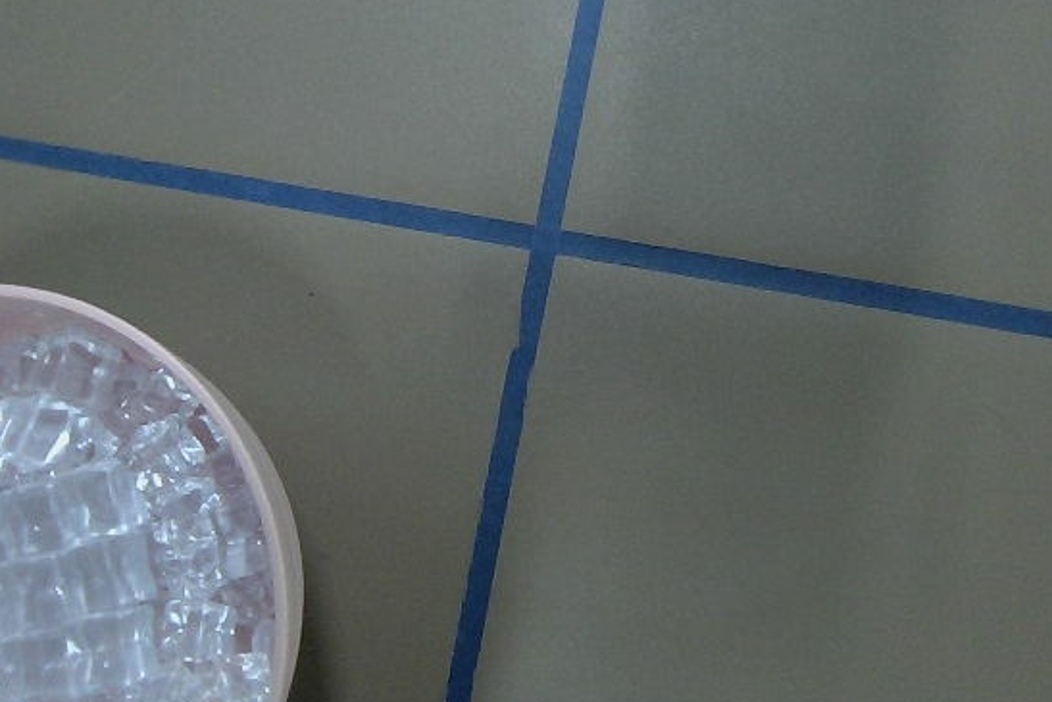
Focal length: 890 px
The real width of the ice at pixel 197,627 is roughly 2.4 centimeters.
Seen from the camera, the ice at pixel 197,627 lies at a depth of 30.0 centimeters.
